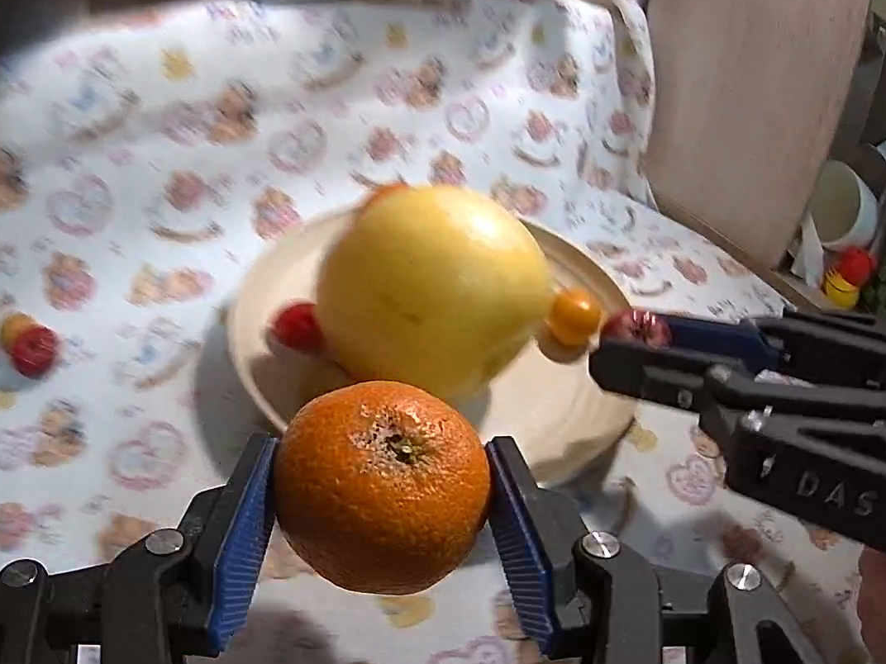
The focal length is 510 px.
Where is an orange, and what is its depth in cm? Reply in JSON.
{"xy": [381, 473], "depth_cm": 9.4}
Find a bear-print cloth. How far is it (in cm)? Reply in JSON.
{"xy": [101, 179], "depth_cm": 23.3}
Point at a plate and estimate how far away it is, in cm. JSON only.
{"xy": [542, 399], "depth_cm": 22.0}
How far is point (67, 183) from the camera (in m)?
0.223
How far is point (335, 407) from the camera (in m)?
0.106
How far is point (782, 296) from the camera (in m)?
0.321
